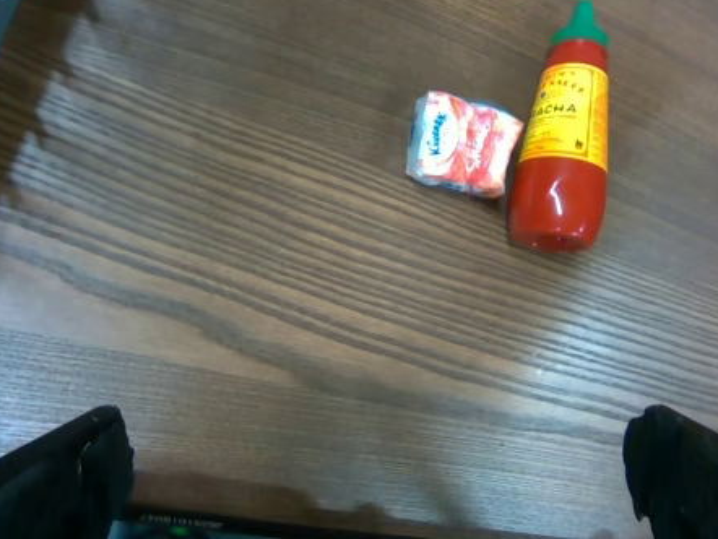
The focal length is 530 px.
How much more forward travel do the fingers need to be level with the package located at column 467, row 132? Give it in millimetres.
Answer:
263 mm
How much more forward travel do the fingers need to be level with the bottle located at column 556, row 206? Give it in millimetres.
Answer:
242 mm
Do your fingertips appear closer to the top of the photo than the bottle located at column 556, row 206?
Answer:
No
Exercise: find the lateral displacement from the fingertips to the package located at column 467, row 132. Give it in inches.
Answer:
Right: 2.0 in
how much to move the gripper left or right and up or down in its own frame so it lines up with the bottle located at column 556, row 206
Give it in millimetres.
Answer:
Right: 109 mm and down: 52 mm
